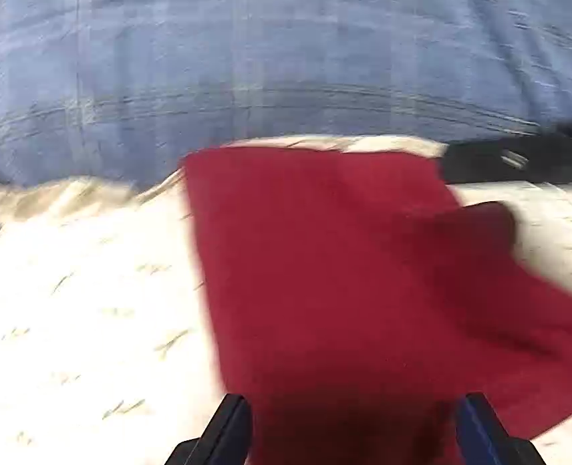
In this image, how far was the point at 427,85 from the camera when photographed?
42.2cm

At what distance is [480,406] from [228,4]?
39.1cm

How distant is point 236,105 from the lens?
1.253 ft

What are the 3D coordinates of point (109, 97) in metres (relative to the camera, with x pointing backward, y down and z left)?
(-0.345, -0.129, 0.167)

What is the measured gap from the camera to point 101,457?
16.7cm

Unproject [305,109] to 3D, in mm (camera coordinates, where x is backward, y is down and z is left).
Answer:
(-401, -124, -17)

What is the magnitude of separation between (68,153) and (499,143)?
356 mm

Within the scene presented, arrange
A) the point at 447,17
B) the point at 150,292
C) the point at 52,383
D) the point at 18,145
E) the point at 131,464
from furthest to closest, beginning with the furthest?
the point at 447,17
the point at 18,145
the point at 150,292
the point at 52,383
the point at 131,464

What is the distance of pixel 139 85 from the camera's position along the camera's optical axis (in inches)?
13.82

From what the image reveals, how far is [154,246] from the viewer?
0.31m

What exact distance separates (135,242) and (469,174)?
0.25m

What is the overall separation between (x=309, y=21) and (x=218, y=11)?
90 millimetres

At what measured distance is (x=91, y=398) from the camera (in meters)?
0.20

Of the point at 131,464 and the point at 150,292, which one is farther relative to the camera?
the point at 150,292

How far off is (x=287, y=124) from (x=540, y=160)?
30.0cm

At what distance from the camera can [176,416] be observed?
187 millimetres

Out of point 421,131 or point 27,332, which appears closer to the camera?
point 27,332

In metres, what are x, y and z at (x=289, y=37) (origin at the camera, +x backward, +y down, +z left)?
(-0.378, -0.195, 0.003)

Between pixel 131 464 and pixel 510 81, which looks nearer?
pixel 131 464

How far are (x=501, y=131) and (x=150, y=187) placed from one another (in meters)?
0.41

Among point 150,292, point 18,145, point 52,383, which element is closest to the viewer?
point 52,383

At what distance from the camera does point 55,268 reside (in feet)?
0.93

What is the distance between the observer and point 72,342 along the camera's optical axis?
229mm
